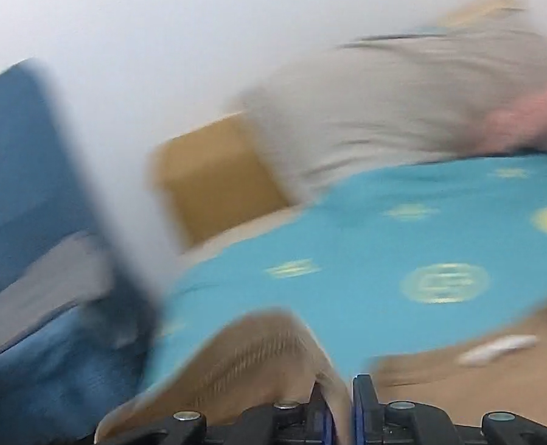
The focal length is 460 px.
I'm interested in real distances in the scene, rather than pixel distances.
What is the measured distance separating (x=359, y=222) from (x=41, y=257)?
2.576ft

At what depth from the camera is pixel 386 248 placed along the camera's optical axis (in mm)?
560

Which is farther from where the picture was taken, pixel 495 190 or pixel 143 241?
pixel 143 241

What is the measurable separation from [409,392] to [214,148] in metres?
0.66

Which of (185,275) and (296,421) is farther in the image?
(185,275)

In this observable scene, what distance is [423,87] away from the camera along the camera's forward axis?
75.2 cm

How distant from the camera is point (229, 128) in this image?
0.89 m

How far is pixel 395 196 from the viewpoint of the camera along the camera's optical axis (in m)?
0.65

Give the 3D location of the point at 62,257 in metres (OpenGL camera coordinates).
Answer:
(-0.465, -0.065, -0.918)

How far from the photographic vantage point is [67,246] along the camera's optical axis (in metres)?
0.96

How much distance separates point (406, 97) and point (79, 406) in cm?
79.9

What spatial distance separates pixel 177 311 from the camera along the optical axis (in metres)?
0.63

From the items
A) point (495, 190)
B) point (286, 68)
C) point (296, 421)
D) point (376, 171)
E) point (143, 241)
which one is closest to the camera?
point (296, 421)

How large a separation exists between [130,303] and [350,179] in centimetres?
56.8

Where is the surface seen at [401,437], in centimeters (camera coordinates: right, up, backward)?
(2.8, -4.8, -9.0)

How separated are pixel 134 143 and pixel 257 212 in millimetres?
361

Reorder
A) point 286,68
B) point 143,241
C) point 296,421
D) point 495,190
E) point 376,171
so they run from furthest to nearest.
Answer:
point 143,241, point 286,68, point 376,171, point 495,190, point 296,421

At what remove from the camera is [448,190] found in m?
0.65

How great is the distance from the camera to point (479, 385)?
0.30 m

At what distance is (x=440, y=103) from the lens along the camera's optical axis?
0.75 metres

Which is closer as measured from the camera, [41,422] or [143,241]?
[41,422]

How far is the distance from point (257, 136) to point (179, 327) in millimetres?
401

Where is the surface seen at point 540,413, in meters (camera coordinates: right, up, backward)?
(0.174, -0.124, -0.242)
